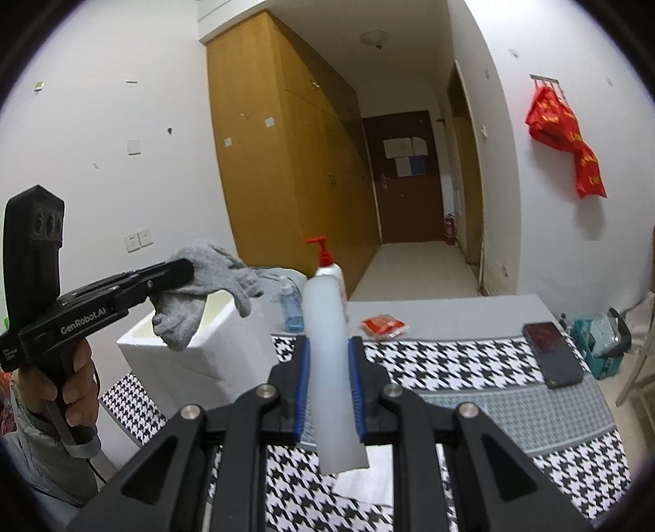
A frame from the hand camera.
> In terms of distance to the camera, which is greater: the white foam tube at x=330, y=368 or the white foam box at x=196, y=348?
white foam box
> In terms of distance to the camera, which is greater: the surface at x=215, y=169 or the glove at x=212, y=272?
surface at x=215, y=169
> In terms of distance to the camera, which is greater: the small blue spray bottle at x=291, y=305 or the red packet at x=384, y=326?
small blue spray bottle
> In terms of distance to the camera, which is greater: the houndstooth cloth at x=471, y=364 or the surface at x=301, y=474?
houndstooth cloth at x=471, y=364
